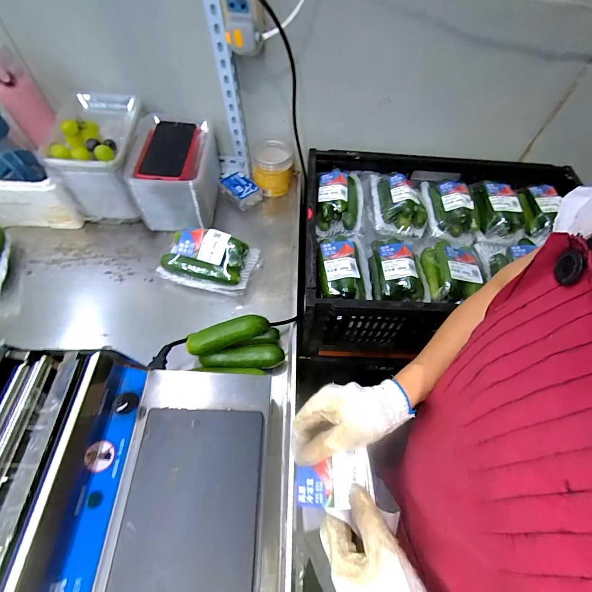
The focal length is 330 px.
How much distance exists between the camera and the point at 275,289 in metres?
0.613

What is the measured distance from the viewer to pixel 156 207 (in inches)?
23.59

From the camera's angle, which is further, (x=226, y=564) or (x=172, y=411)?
(x=172, y=411)

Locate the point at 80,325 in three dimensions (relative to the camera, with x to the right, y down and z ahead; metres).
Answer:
(-0.361, 0.049, 0.562)

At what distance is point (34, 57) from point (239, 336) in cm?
65.7

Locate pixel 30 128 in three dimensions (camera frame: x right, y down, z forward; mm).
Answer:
(-496, -313, 634)

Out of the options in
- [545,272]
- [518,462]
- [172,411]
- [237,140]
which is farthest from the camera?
[237,140]

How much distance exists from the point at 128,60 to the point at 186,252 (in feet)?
1.340

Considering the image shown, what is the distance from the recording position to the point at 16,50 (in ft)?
1.992

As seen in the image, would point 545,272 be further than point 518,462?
Yes

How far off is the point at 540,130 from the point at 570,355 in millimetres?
708

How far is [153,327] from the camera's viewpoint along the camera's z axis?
0.563 metres

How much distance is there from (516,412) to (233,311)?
1.479ft

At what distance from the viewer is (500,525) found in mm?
193

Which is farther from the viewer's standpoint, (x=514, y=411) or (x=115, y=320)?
(x=115, y=320)

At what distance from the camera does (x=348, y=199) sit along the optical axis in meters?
0.655

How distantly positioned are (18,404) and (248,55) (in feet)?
1.945

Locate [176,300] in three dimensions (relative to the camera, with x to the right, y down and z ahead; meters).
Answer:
(-0.215, 0.008, 0.600)

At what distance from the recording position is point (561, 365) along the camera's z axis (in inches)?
7.36

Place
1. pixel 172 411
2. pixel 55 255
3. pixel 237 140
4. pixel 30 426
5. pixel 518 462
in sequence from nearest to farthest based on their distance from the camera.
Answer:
pixel 518 462 → pixel 30 426 → pixel 172 411 → pixel 55 255 → pixel 237 140

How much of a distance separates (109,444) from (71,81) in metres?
0.721

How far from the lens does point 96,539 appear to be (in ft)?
1.007

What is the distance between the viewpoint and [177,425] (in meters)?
0.359
